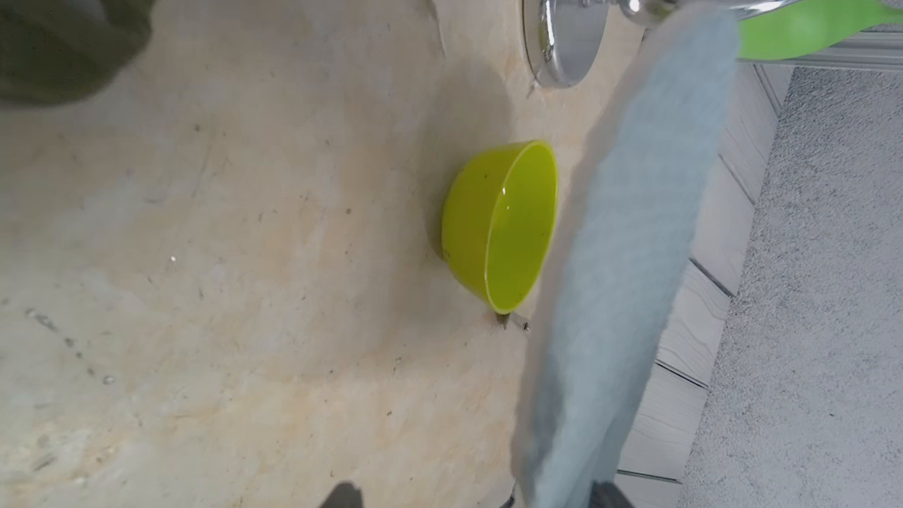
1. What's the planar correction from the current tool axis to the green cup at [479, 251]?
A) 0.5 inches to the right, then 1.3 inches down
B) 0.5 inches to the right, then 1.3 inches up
A
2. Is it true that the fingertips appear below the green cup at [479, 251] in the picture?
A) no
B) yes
B
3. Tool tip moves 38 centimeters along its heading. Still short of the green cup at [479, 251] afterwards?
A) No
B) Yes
A
